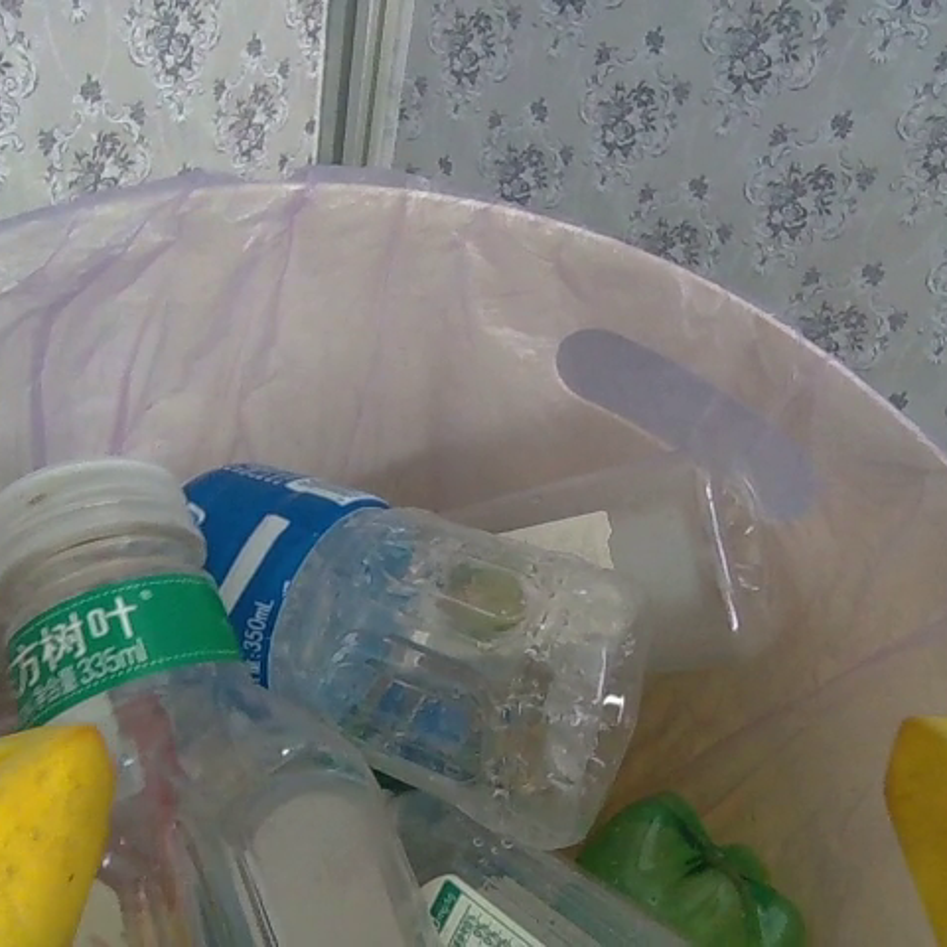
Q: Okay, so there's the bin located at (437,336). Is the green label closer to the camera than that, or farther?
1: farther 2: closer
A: 2: closer
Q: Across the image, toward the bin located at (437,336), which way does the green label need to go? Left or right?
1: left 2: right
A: 2: right
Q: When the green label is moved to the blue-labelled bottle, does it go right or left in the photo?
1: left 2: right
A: 2: right
